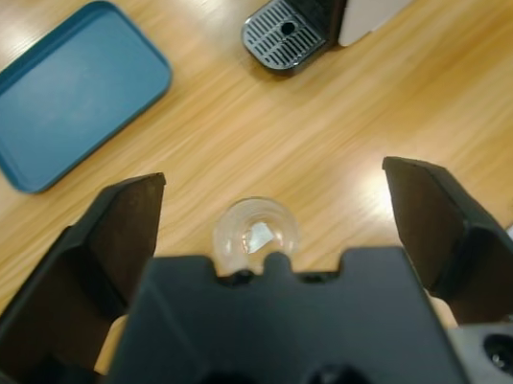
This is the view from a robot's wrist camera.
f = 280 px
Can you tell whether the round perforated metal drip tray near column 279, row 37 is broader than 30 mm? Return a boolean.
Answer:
true
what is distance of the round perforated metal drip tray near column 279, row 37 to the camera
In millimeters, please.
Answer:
around 334 mm
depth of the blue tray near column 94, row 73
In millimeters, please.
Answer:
around 365 mm
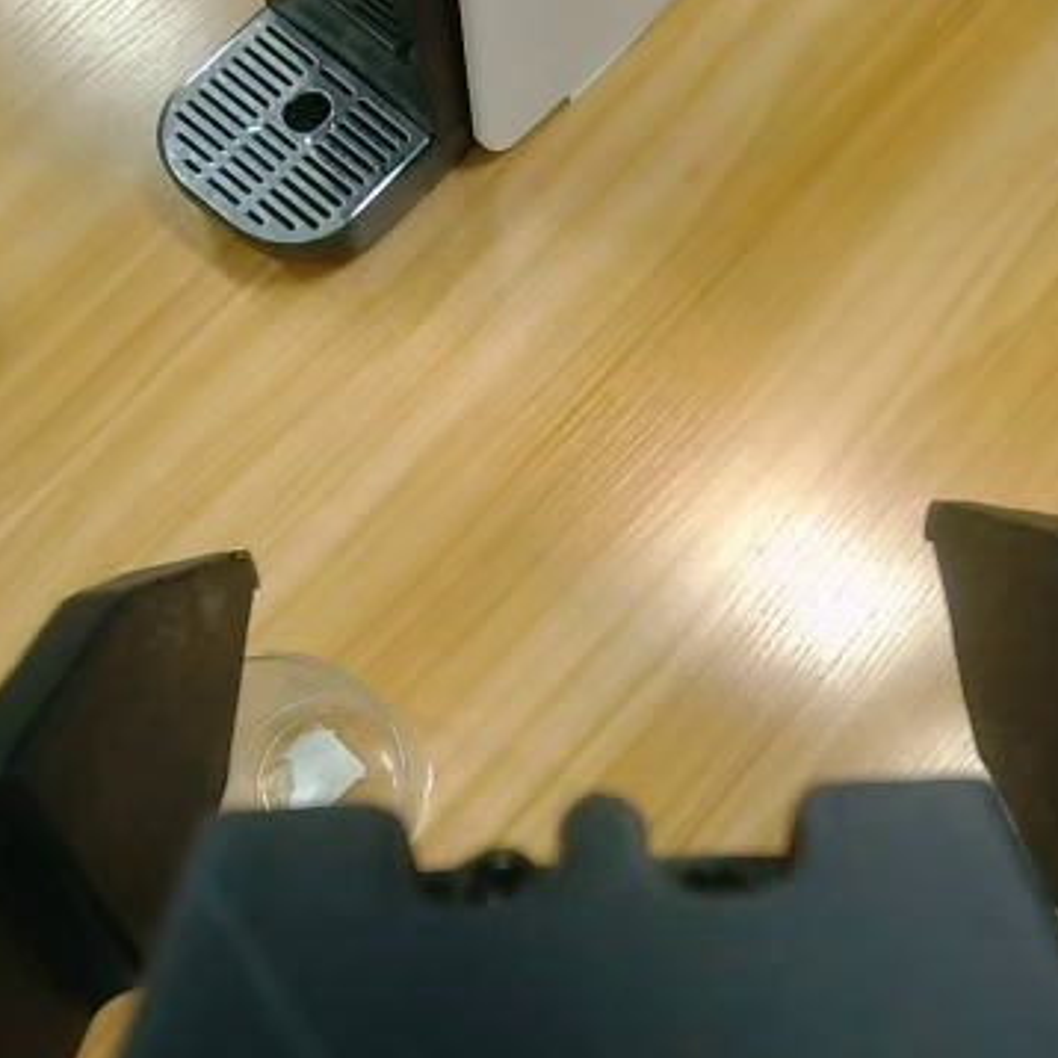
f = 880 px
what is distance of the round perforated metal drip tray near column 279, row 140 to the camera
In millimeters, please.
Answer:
around 325 mm
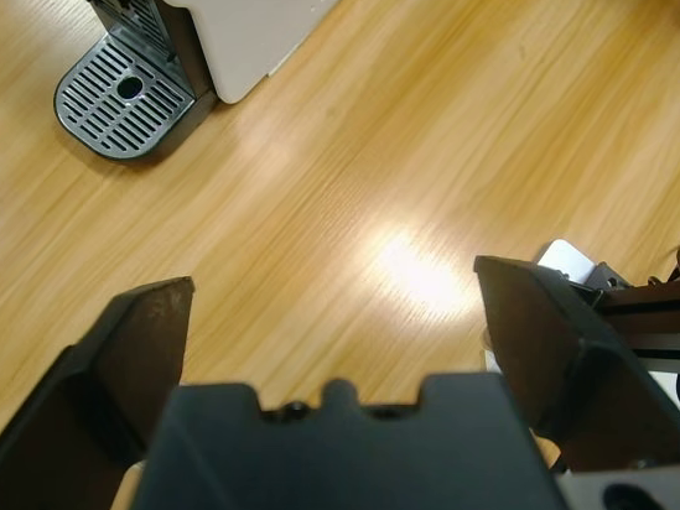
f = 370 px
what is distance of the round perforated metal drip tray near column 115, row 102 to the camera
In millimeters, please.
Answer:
around 266 mm
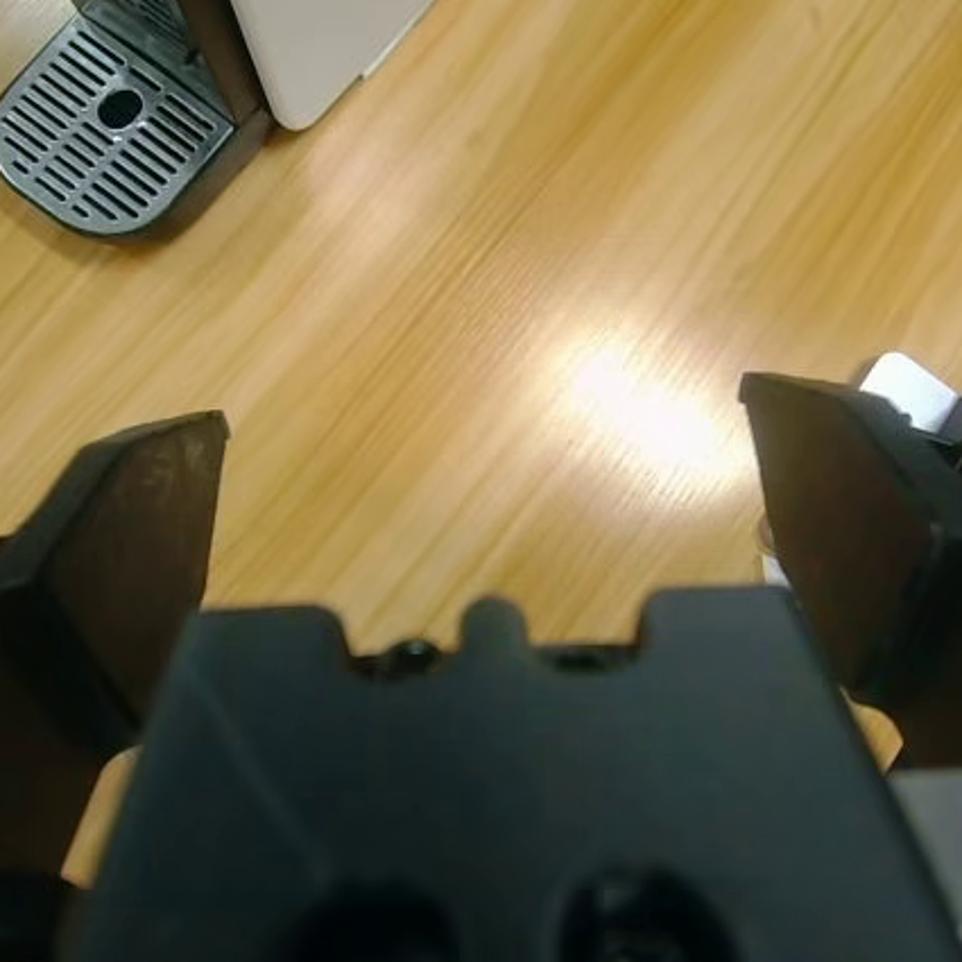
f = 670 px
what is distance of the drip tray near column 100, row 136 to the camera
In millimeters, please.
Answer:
around 277 mm
